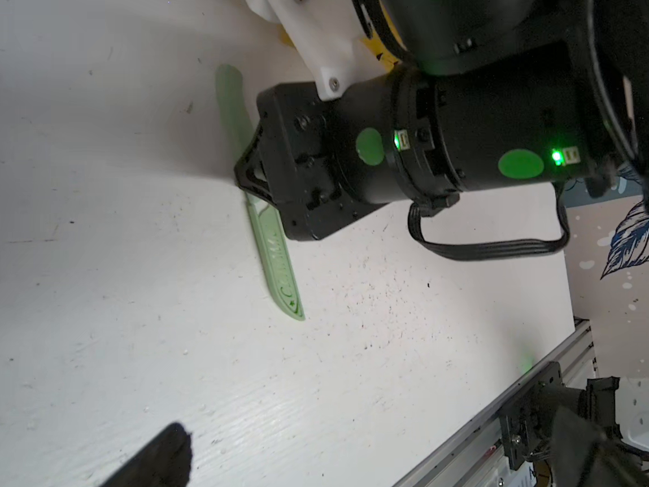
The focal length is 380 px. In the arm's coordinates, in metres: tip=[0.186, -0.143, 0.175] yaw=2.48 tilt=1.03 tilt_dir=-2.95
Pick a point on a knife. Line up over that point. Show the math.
Knife: at (280, 265)
Where the gripper would land: (147, 371)
Gap right in the image ≈ 0.077 m
Gap up in the image ≈ 0.060 m
Image right, in the arm's axes = (cos(yaw), sin(yaw)) = (cos(2.48), sin(2.48)) = (-0.789, 0.614)
Image up, in the arm's axes = (-sin(yaw), cos(yaw)) = (-0.614, -0.789)
Move = gap right × image right + gap up × image up = 0.077 × (-0.789, 0.614) + 0.060 × (-0.614, -0.789) = (-0.098, 0.000) m
Target = tip + move = (0.186, -0.143) + (-0.098, 0.000) = (0.088, -0.143) m
Distance to move = √((-0.098)² + 0.000²) = 0.098 m
Lined up before moving (within 0.02 m)? 0.098 ≥ 0.02, so no
